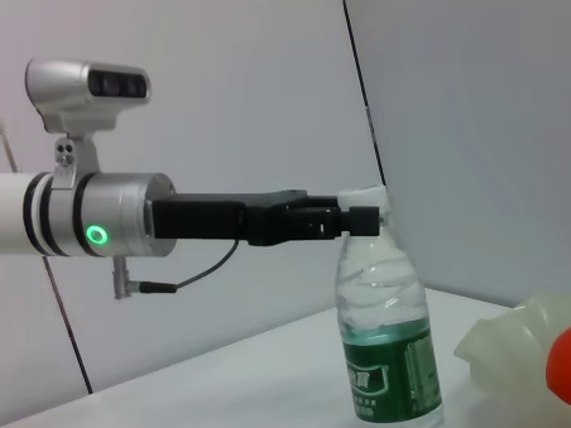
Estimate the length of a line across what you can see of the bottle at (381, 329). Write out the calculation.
Physical size ≈ 5.8 cm
Edge pixels: (342, 336), (428, 322)
Apparent size = √((428 - 342)² + (336 - 322)²) = 87 px
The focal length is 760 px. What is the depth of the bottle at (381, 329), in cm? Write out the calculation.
Depth = focal length · physical size / apparent size = 760 · 5.8 / 87 = 50.7 cm
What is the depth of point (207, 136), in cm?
86.0
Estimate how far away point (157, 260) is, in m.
0.86
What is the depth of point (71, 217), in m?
0.50
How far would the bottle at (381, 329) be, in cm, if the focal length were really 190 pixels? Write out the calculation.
Depth = focal length · physical size / apparent size = 190 · 5.8 / 87 = 12.7 cm
